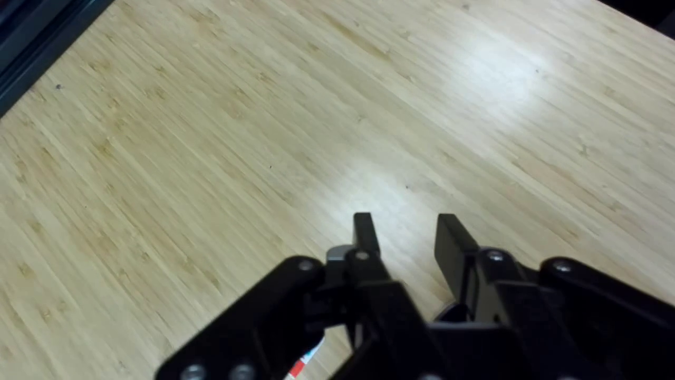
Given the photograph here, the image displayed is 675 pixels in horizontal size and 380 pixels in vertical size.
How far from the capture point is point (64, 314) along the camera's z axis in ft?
1.079

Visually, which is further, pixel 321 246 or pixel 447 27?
pixel 447 27

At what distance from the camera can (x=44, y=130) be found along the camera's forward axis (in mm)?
377

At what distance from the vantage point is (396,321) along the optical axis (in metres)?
0.088

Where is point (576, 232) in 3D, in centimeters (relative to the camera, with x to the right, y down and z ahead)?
(16.7, 2.8, 26.9)

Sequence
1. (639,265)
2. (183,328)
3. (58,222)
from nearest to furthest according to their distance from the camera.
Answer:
1. (639,265)
2. (183,328)
3. (58,222)

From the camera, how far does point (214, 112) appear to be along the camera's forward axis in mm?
345

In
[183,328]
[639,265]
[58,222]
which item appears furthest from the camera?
[58,222]

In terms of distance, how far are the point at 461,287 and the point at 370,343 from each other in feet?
0.206

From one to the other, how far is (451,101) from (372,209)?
0.350 feet

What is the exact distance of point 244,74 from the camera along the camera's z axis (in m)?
0.348

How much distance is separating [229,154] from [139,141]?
91 millimetres

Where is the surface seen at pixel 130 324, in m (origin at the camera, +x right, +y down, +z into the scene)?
(-0.169, 0.109, 0.316)

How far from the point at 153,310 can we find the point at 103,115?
0.629 ft

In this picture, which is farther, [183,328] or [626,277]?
[183,328]

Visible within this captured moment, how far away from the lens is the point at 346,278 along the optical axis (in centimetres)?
12.0

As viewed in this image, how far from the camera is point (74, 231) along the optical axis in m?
0.346

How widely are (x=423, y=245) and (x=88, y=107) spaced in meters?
0.338

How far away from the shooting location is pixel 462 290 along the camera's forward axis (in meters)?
0.139

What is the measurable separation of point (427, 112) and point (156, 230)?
0.247m

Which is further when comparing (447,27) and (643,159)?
(447,27)

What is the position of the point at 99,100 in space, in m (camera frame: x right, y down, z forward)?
(-0.229, -0.088, 0.373)

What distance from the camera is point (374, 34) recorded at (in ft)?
1.090
